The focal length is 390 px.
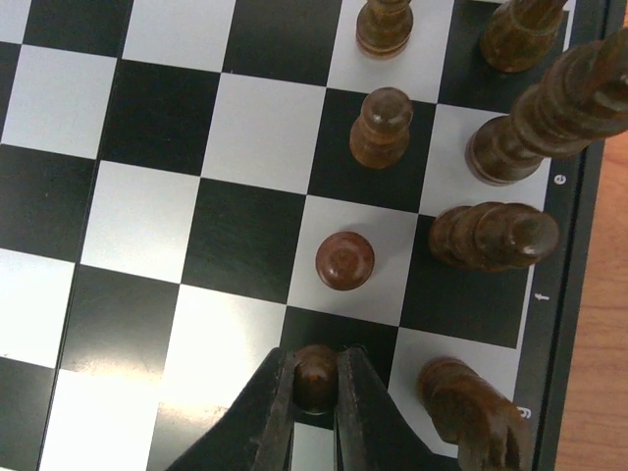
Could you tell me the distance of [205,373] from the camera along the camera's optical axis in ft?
0.359

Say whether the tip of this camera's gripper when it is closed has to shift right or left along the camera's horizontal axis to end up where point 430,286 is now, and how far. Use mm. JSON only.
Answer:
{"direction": "right", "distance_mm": 31}

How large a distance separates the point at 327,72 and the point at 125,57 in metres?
0.062

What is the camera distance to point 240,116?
4.43 inches

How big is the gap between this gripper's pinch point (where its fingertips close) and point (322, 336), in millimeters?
13

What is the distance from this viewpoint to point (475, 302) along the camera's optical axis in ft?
0.343

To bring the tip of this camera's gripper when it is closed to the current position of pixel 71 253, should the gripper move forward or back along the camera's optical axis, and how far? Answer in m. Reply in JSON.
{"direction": "forward", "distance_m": 0.019}

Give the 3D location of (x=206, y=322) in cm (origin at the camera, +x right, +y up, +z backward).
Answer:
(-3.1, -2.5, -11.0)

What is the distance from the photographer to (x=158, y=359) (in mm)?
111

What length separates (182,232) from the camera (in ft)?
0.367

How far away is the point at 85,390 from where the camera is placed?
112mm

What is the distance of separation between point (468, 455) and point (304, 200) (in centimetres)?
7.1

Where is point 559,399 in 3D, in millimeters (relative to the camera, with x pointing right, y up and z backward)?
(66, -44, -102)

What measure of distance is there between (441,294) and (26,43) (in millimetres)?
147

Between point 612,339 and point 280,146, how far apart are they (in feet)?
0.384

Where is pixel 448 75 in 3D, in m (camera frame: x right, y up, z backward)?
(0.038, 0.045, -0.108)

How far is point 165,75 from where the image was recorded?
11.5cm

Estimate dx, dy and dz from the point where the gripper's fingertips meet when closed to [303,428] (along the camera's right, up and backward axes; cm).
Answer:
(-0.4, -2.0, -1.1)

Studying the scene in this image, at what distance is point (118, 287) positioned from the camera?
0.370 ft

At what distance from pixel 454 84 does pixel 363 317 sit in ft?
0.231

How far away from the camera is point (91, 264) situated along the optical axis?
0.373ft

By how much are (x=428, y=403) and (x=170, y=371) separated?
72 millimetres
